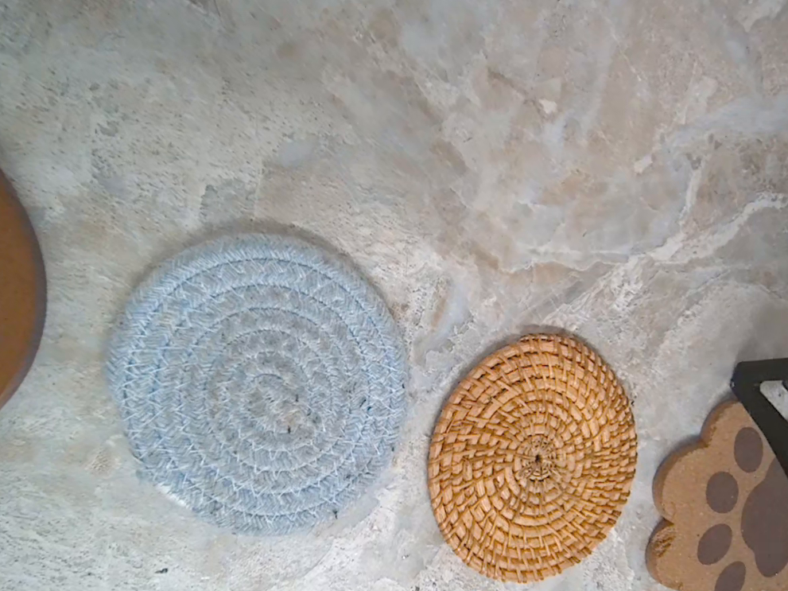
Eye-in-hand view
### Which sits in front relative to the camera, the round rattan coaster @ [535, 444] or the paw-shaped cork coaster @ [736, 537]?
round rattan coaster

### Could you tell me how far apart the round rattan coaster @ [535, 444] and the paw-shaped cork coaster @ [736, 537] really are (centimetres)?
13.7

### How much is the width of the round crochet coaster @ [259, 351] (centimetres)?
10.1

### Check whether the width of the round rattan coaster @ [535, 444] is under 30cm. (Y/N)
Y.

